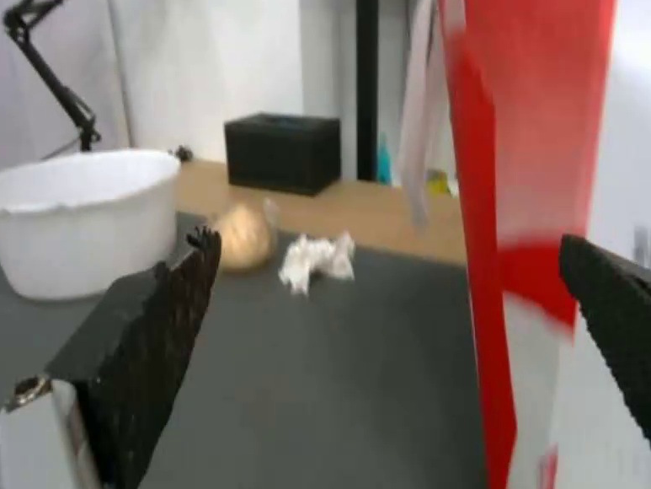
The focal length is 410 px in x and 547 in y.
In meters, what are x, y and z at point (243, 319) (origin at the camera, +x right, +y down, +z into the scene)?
(-0.088, 0.061, 0.457)

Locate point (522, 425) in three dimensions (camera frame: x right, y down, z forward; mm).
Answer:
(91, 63, 182)

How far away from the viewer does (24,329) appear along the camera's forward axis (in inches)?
18.11

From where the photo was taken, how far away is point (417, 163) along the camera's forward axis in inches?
10.42

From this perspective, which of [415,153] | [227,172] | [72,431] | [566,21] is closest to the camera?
[72,431]

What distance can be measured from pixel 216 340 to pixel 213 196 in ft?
1.384

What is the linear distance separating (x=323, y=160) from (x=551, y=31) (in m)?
0.649

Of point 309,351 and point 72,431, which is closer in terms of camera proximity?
point 72,431

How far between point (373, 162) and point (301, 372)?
0.683m

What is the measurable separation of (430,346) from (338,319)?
10.2 cm

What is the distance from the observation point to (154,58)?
3.408 feet

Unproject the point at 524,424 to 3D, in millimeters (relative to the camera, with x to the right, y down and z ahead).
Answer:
(92, 62, 181)

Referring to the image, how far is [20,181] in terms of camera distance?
0.577m

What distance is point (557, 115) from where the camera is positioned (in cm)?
15.5

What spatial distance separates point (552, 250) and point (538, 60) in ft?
0.190

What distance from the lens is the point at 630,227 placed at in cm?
14.2

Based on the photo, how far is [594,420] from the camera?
0.521ft

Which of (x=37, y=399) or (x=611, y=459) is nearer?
(x=37, y=399)

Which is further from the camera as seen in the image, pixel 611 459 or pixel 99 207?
pixel 99 207

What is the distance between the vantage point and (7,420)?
0.070m

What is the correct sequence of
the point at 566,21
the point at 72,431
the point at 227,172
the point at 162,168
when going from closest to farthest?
the point at 72,431 < the point at 566,21 < the point at 162,168 < the point at 227,172

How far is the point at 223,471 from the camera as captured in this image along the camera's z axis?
1.001 feet

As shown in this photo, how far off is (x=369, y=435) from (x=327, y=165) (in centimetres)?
54.1
